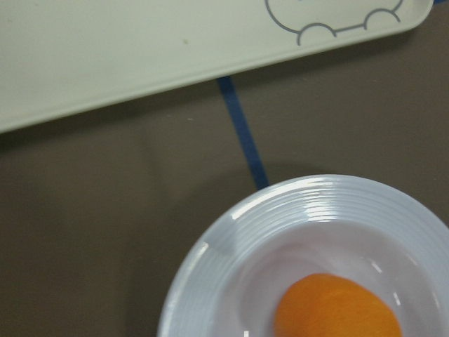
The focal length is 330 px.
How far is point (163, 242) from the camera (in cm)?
21.2
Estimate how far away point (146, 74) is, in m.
0.211
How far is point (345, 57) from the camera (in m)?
0.237
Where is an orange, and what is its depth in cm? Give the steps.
Pixel: (325, 305)
Edges: (278, 305), (386, 305)
Apparent span = 386 - 278 = 108 px
Physical span ≈ 6.3 cm
Depth = focal length · physical span / apparent span = 330 · 6.3 / 108 = 19.2 cm
